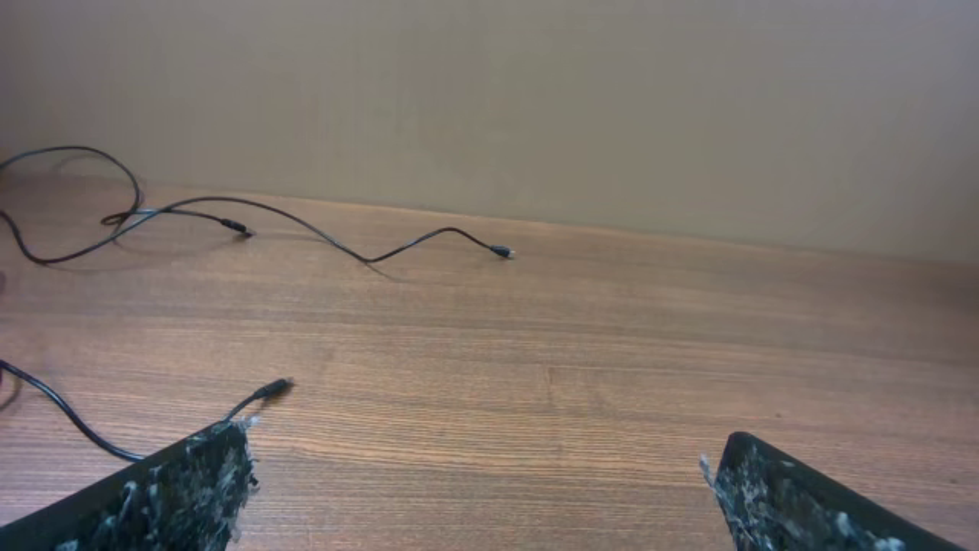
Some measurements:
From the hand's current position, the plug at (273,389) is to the left.
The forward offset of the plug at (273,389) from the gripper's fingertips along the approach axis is 7.5in.
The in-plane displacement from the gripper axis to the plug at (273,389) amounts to 5.7in to the left and 5.5in down.
